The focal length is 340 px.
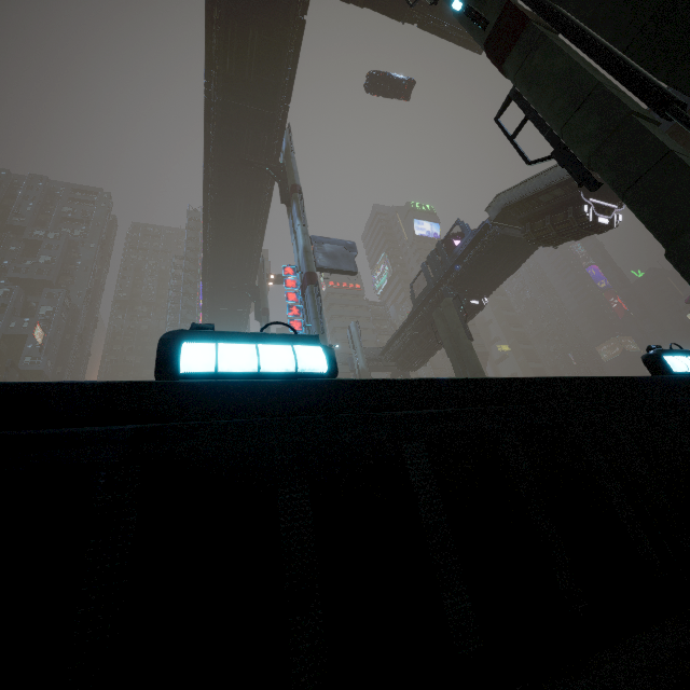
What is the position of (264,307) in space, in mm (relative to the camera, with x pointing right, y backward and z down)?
(-8971, -38531, -4154)

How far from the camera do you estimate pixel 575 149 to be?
6.00 metres

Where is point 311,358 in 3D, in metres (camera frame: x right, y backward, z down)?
(-0.27, -2.73, 0.11)

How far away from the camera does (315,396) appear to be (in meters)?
2.62

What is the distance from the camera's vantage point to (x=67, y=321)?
57188 mm

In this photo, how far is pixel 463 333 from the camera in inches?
936

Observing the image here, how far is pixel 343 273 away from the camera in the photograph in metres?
25.4

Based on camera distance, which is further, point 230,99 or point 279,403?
point 230,99

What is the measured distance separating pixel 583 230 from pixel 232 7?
24259 mm

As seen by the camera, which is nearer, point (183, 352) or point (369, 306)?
point (183, 352)

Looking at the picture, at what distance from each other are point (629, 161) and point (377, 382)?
18.2 ft

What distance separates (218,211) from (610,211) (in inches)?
1172

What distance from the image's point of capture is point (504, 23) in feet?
24.3

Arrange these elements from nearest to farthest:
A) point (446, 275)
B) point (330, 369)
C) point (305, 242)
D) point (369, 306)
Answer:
point (330, 369), point (305, 242), point (446, 275), point (369, 306)

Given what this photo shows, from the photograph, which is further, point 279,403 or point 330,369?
point 330,369

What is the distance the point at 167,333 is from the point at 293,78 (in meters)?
29.2

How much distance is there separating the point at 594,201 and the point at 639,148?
57.4 feet

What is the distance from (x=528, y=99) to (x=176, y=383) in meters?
8.52

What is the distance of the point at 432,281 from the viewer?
96.9 ft

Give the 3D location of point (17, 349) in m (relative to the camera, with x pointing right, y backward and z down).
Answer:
(-49.79, -52.50, 0.74)

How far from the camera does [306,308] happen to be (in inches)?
843

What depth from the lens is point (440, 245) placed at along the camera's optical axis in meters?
28.6

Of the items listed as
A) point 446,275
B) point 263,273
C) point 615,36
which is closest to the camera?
point 615,36
